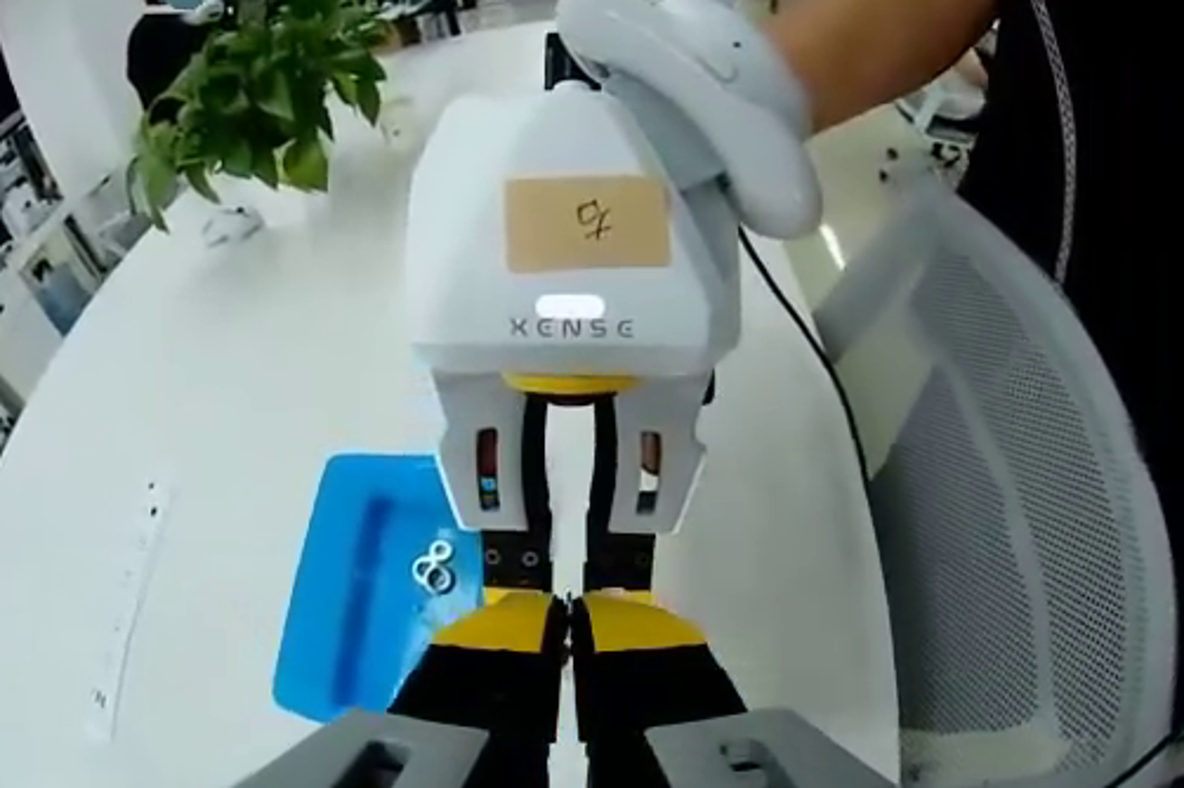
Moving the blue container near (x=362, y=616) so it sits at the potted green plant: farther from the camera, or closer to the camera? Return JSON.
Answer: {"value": "farther"}
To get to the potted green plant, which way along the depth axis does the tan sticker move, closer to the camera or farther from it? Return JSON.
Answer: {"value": "farther"}
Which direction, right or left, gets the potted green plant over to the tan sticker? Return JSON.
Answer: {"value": "right"}
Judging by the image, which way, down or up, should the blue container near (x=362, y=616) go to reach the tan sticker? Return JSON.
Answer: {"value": "up"}
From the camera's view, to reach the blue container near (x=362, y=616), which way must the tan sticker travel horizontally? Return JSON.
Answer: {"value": "left"}
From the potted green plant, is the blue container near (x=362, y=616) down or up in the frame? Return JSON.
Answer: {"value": "down"}
